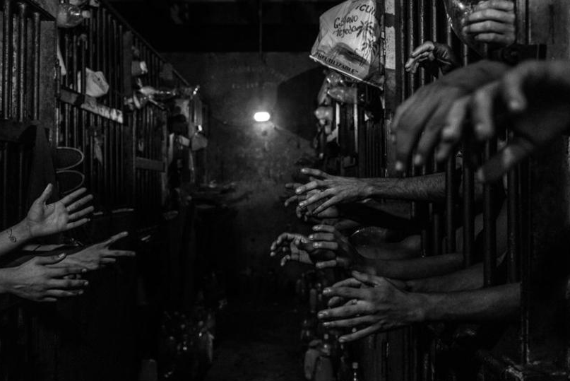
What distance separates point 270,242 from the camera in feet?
32.7

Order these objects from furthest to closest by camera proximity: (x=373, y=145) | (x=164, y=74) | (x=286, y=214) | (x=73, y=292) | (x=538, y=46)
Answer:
(x=286, y=214) → (x=164, y=74) → (x=373, y=145) → (x=73, y=292) → (x=538, y=46)

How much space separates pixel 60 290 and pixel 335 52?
2.62 meters

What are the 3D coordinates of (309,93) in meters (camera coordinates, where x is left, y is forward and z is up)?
(-0.48, 9.79, 1.89)

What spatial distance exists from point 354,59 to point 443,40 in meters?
0.95

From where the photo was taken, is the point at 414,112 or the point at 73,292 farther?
the point at 73,292

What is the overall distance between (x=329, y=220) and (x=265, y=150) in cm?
648

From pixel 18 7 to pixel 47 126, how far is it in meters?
0.79

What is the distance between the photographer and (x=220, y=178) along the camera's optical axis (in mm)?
9942

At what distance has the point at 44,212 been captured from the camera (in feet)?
8.87

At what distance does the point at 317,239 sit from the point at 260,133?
7.74 m

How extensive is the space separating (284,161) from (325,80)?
11.3 ft

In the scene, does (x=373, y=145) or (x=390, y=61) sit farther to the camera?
(x=373, y=145)

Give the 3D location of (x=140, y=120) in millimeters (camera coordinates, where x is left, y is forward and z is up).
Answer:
(1821, 6304, 880)

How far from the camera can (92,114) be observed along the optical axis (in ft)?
15.5

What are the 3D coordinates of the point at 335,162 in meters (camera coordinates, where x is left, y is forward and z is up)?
(-0.74, 7.40, 0.42)

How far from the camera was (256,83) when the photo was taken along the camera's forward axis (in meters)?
9.81

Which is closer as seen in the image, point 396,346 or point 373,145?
point 396,346

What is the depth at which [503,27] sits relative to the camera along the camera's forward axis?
176cm

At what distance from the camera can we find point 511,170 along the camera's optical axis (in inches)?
72.7

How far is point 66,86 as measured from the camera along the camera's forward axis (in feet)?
13.4

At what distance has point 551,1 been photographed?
161cm

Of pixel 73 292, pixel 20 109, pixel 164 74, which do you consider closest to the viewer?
pixel 73 292
